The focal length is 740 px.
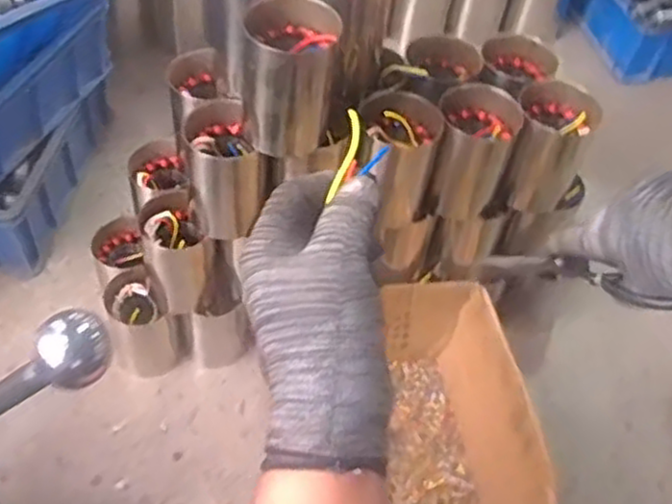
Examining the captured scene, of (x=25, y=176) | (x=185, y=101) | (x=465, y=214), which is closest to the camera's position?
(x=185, y=101)

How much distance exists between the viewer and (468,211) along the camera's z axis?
912mm

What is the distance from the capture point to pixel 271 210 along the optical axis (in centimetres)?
39.4

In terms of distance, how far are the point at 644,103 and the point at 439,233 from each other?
0.86 m

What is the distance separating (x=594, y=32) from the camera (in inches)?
63.90

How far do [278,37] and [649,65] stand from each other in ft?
3.52

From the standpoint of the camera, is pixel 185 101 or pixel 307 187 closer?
pixel 307 187

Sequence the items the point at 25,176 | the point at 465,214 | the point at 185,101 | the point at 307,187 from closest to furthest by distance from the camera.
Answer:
the point at 307,187 < the point at 185,101 < the point at 465,214 < the point at 25,176

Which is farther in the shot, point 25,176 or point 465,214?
point 25,176

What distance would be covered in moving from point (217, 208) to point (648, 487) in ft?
2.21

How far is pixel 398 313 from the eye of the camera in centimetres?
101.3

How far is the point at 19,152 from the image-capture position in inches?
41.20

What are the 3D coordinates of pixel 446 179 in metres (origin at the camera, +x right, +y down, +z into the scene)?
(0.125, -0.085, 0.869)

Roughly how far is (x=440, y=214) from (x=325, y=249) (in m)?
0.58

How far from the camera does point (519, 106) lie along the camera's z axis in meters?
0.86

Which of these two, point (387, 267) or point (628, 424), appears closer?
point (387, 267)

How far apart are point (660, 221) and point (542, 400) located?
562 mm

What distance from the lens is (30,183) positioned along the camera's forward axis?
1086 mm

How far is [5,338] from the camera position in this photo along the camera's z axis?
1060mm

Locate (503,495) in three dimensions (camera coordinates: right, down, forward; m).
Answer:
(0.188, 0.277, 0.886)

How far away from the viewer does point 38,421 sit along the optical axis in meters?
0.97

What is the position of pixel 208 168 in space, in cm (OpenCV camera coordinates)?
(-13.6, -8.9, 77.5)

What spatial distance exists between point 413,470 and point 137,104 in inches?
33.00
